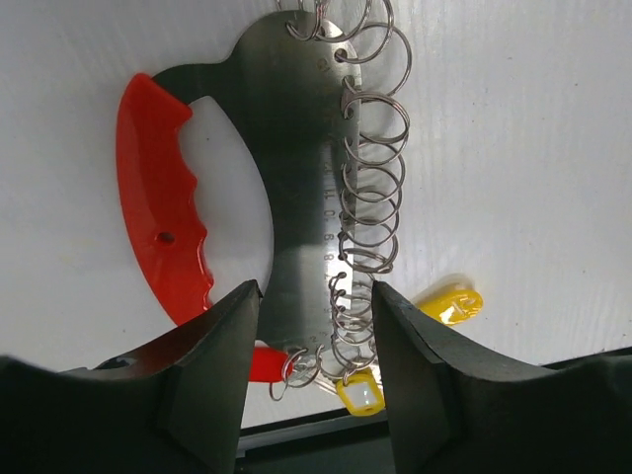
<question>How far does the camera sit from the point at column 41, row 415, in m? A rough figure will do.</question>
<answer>about 0.04 meters</answer>
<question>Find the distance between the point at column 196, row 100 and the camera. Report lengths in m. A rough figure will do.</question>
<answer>about 0.13 meters</answer>
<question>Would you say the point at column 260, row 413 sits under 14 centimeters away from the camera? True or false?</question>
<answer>false</answer>
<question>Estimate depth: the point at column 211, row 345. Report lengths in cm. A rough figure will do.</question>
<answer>about 9 centimeters</answer>
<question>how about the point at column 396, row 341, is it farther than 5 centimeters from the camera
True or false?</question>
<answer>true</answer>
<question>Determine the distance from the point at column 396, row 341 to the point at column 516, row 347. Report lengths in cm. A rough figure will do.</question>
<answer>about 15 centimeters</answer>
